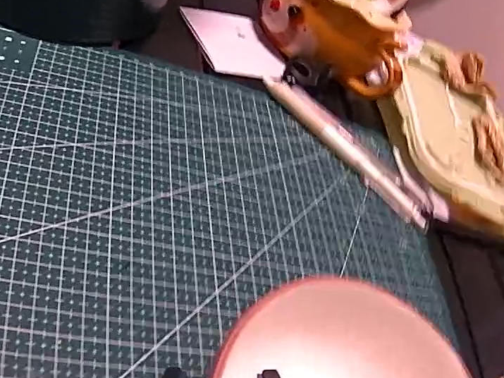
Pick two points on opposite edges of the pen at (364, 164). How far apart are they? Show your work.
Actual span ~ 13.9 cm
Opposite edges: (275, 79), (426, 223)
Span in pixels = sqrt((426 - 275)**2 + (223 - 79)**2) = 209 px
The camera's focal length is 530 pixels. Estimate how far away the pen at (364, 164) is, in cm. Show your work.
Depth = focal length * actual span / span in pixels = 530 * 13.9 / 209 = 35.2 cm
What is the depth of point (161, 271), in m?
0.226
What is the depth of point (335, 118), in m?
0.355
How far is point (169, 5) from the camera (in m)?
0.350
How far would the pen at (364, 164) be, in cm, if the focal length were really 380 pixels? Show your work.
Depth = focal length * actual span / span in pixels = 380 * 13.9 / 209 = 25.3 cm
